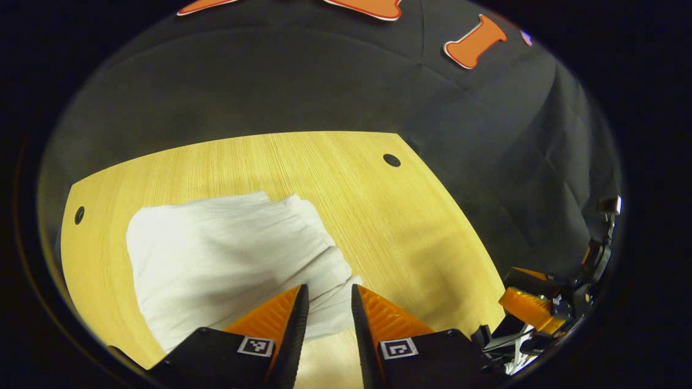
sensor-to-pale yellow wood-grain table at x=406, y=228 distance: 410 mm.
sensor-to-surface at x=367, y=205 distance: 411 mm.
camera-nearest of the surface at x=329, y=263 and the surface at x=464, y=137: The surface at x=329, y=263.
depth excess of the surface at x=398, y=153 over the surface at x=346, y=246: 268 mm.
